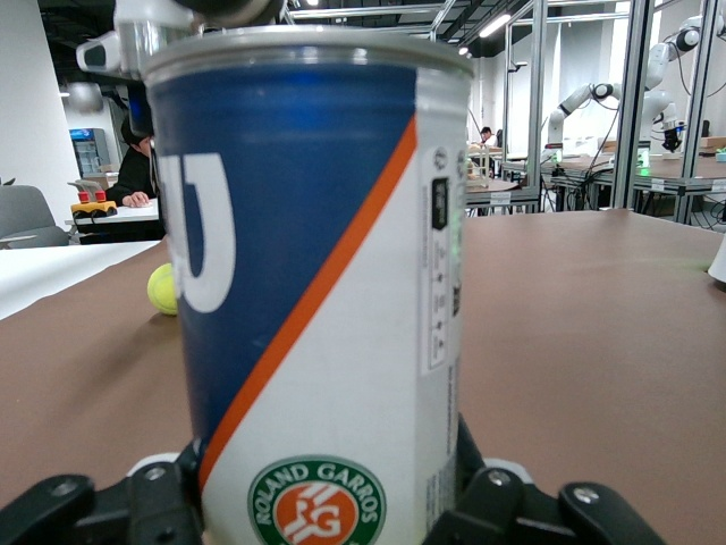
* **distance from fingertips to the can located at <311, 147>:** 4.8 in
